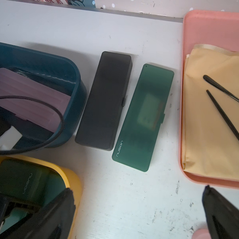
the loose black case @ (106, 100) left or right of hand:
Left
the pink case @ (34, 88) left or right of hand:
Left
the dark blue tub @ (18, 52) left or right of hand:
Left
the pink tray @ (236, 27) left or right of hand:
Right
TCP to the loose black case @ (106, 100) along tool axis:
191 mm
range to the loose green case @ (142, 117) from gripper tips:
172 mm
